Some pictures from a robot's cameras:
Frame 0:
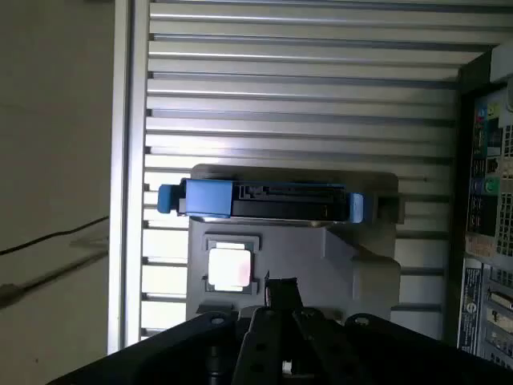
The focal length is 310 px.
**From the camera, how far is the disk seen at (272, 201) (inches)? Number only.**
7.1

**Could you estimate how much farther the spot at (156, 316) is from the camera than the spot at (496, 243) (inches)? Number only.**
2.7

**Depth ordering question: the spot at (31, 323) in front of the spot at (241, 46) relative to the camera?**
No.

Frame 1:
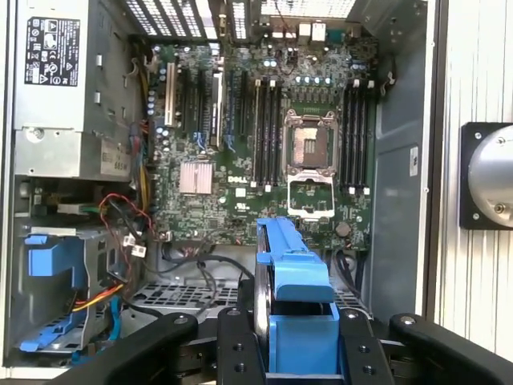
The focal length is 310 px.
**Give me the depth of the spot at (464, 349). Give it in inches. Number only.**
3.3

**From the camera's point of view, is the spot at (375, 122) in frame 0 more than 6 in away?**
Yes.

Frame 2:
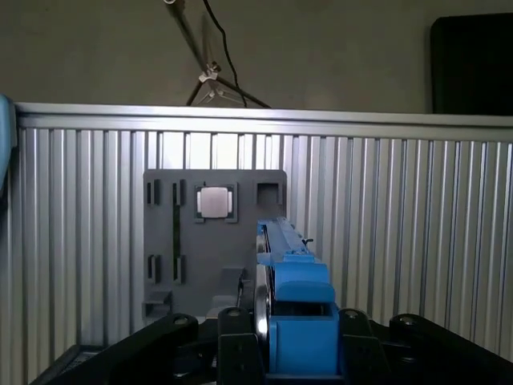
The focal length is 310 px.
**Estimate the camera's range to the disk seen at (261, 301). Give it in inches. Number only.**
4.3

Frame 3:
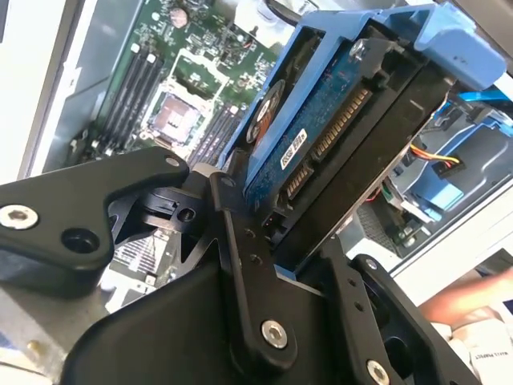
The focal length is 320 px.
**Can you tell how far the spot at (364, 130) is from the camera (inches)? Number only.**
3.5

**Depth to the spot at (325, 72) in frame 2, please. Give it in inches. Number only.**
49.5

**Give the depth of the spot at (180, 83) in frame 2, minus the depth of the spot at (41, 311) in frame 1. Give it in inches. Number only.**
36.4

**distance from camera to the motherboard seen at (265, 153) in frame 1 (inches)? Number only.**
17.4

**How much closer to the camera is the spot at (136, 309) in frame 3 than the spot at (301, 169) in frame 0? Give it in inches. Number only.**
10.6

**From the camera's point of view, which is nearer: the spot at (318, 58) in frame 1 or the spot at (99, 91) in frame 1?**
spot at (99, 91) in frame 1

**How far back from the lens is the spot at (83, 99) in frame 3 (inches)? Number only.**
14.0

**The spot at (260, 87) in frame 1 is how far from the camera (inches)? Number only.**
17.1

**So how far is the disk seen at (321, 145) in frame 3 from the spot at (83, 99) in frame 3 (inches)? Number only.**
13.8

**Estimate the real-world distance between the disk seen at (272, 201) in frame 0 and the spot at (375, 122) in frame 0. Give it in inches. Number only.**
8.0

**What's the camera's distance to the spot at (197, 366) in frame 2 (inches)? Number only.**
3.7

